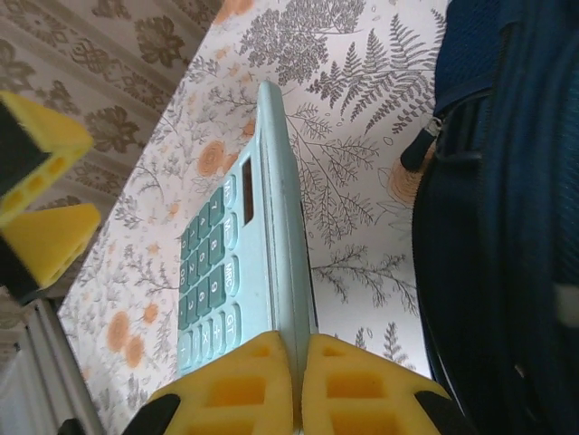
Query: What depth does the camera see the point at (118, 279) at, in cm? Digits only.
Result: 39.5
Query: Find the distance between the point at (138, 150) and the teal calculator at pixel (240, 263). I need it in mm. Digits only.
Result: 448
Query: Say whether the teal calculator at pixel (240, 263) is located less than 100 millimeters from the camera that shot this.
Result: no
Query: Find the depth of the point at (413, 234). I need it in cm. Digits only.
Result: 16.1
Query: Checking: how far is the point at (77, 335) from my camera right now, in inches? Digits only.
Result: 16.1
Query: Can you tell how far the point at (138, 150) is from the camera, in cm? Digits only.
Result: 52.6
